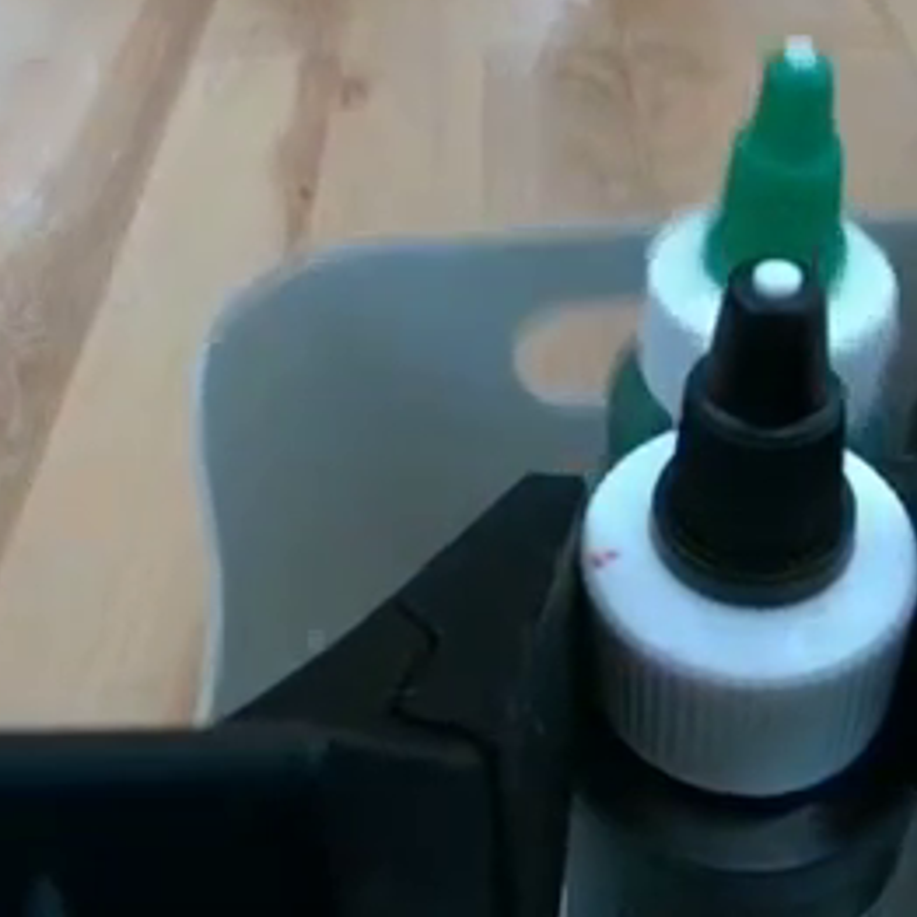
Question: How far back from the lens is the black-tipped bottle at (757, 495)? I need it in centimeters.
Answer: I'd estimate 8.1 cm.

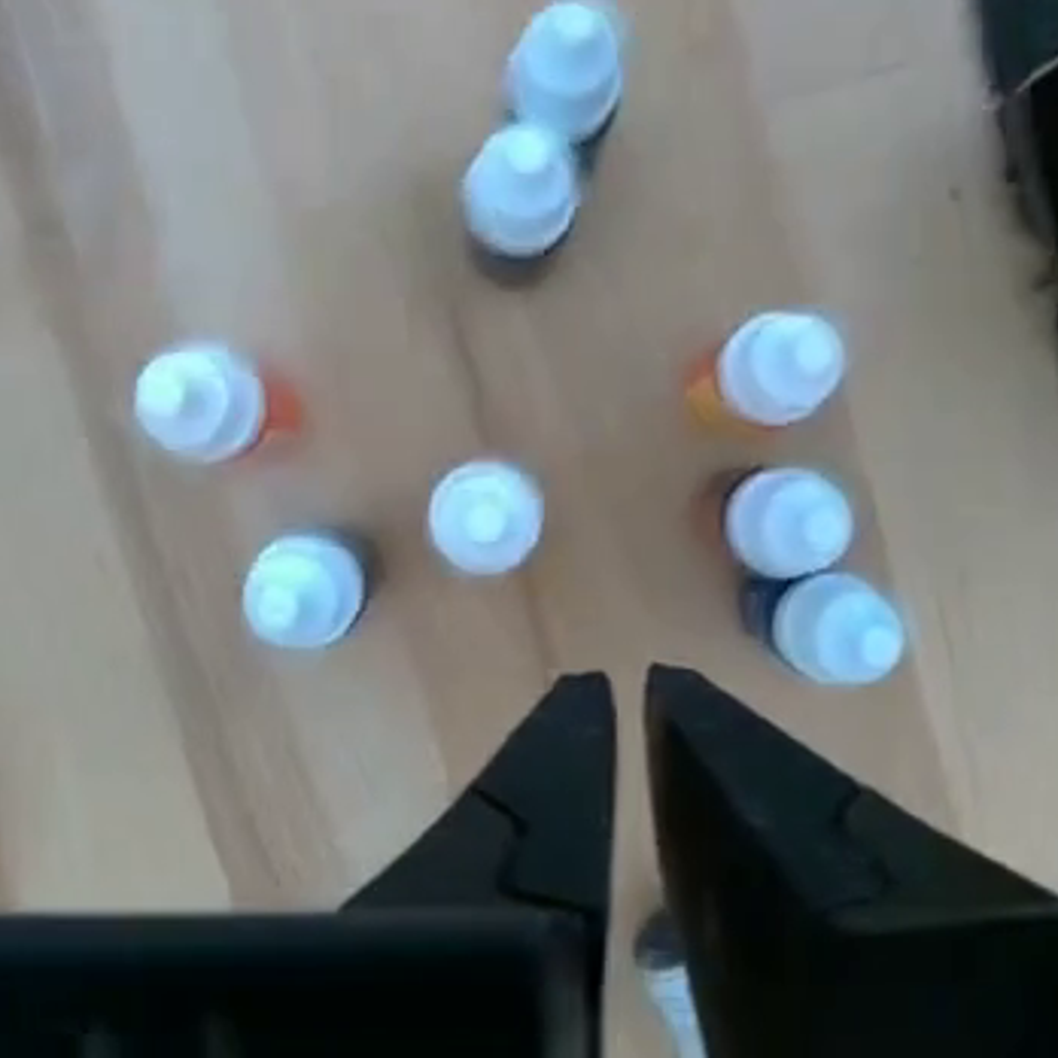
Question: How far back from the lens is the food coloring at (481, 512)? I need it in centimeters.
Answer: I'd estimate 14.2 cm.

